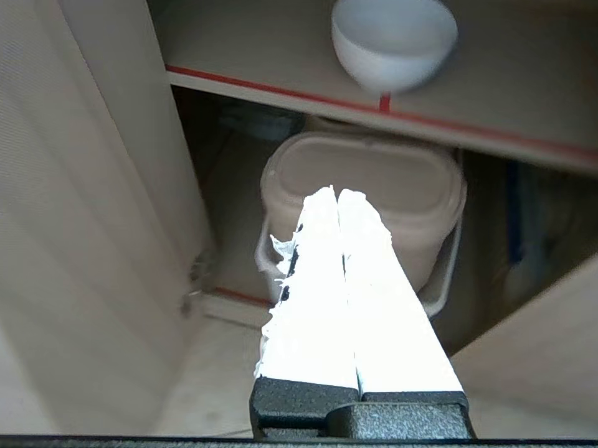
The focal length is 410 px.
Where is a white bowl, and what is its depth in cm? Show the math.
Location: (394, 35)
Edge pixels: (334, 46), (453, 46)
Size in pixels = 453 - 334 = 119 px
Physical size ~ 10.5 cm
Distance from the camera = focal length * physical size / size in pixels = 410 * 10.5 / 119 = 36.2 cm
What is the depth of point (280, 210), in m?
0.48
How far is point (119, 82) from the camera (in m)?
0.33
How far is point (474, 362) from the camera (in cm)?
56.7
